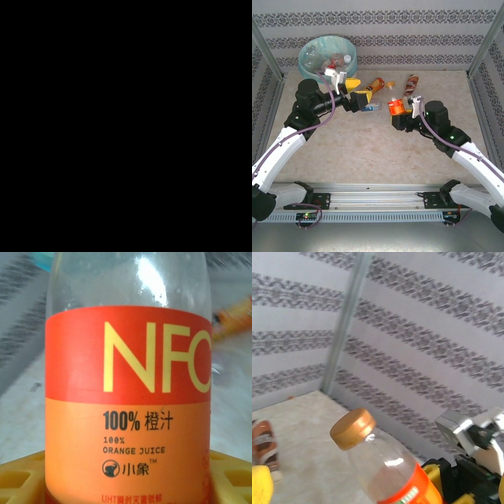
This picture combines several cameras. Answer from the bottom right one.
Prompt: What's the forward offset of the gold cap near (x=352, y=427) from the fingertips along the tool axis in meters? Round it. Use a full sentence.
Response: The approach depth from the fingertips to the gold cap near (x=352, y=427) is about 0.09 meters.

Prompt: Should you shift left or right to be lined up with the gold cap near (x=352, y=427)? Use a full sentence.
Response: For alignment with the gold cap near (x=352, y=427), the direction of travel is left.

